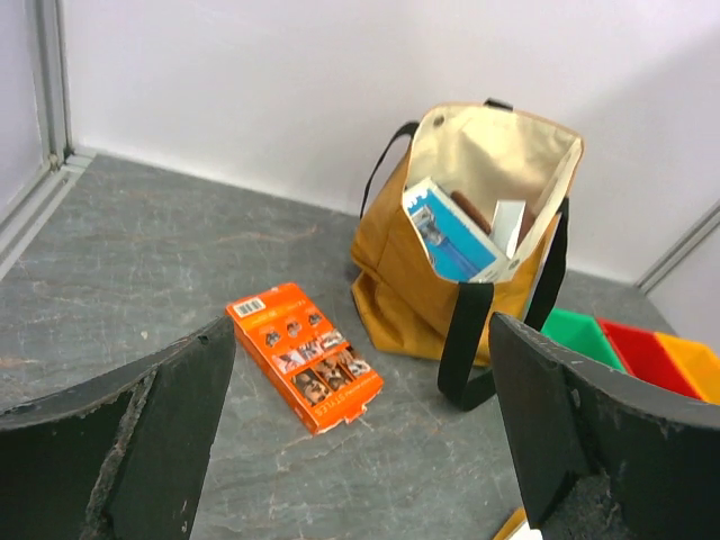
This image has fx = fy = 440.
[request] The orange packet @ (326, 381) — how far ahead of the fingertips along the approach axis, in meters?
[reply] 0.134 meters
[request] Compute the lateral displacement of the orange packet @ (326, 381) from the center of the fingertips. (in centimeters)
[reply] 4.0 centimeters left
